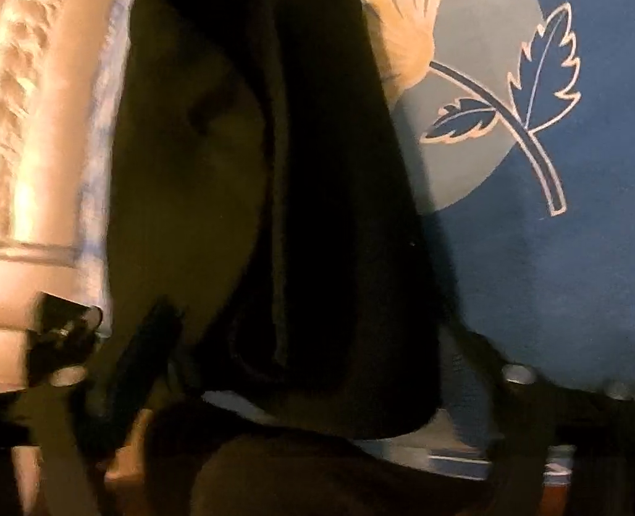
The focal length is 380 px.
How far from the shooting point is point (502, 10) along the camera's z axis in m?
0.08

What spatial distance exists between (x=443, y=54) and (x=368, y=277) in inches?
2.88

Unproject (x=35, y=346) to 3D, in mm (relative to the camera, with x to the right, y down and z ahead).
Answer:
(-215, 78, 231)

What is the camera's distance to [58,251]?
100.3 cm

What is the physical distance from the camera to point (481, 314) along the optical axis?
0.10m

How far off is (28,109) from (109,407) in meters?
1.47

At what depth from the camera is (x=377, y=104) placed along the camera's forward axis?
11.2 cm

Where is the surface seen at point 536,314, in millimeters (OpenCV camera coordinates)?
(55, 16, 85)

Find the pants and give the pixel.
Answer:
(264, 171)

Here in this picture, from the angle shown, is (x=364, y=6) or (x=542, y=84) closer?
(x=542, y=84)

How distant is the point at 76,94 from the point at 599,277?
4.874 ft

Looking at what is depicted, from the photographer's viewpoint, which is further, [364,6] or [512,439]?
[364,6]

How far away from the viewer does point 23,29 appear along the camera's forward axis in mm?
997

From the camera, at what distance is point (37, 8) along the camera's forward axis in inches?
40.06

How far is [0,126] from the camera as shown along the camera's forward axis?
0.95 meters

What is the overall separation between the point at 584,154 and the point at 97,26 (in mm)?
1646

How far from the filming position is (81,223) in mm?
1060

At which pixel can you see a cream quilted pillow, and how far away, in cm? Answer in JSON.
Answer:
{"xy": [4, 109], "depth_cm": 96.3}

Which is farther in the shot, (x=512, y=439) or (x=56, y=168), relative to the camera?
(x=56, y=168)
